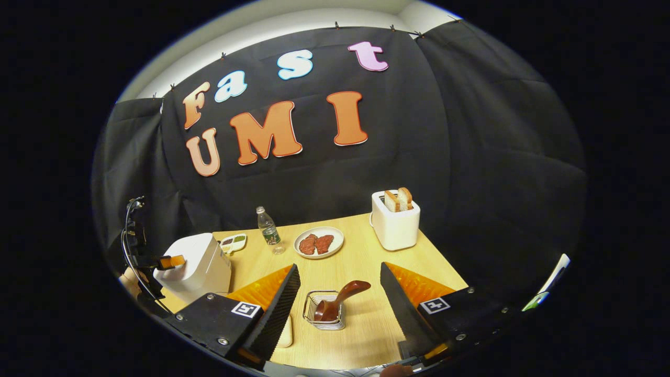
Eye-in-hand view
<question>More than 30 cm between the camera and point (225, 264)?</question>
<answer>Yes</answer>
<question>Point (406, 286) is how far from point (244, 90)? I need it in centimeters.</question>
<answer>102.0</answer>
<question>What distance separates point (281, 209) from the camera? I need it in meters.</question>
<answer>0.883</answer>
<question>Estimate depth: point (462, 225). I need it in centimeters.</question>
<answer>70.8</answer>
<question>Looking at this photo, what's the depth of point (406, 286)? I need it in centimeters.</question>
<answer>9.3</answer>
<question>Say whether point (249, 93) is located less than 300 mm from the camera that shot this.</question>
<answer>No</answer>
